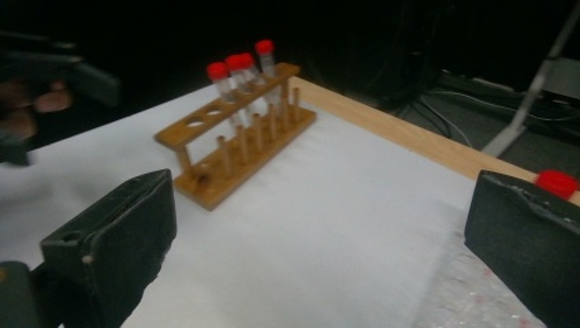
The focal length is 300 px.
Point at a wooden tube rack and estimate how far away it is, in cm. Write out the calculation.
Pixel: (212, 176)
Endpoints: (221, 100), (260, 167)
Span in pixels = √((260 - 221)² + (167 - 100)²) = 78 px
Actual span ≈ 9.9 cm
Distance from the camera = focal length × actual span / span in pixels = 300 × 9.9 / 78 = 38.1 cm
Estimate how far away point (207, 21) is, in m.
0.957
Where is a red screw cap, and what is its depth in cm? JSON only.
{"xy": [216, 67], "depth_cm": 34.2}
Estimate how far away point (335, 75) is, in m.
1.613
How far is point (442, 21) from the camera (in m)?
1.376
